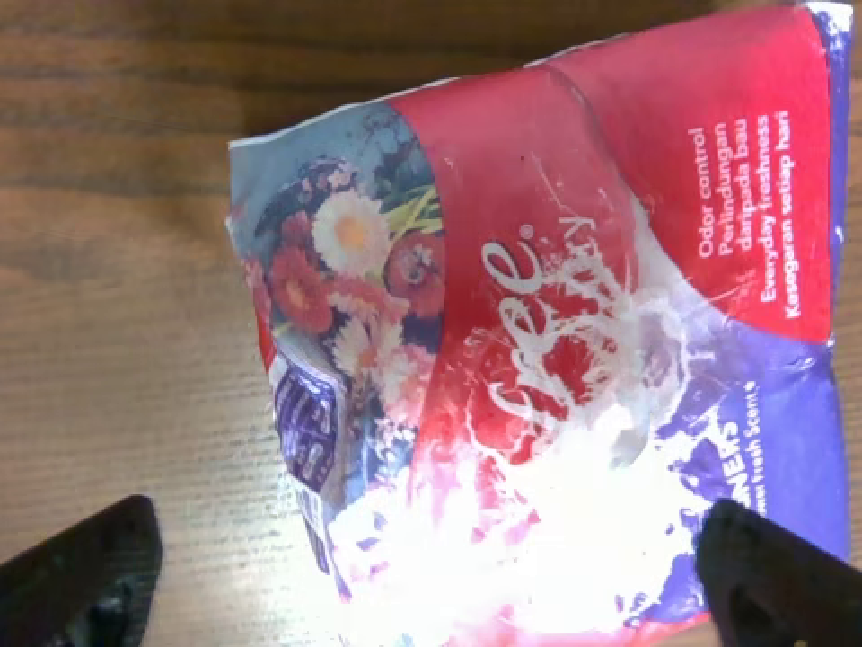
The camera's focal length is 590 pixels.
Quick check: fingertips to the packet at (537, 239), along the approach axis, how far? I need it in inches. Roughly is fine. 1 in more.
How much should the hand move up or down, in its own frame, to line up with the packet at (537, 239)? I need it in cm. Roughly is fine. It's 4 cm up.
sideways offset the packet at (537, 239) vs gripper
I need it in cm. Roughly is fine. My estimate is 2 cm to the right.
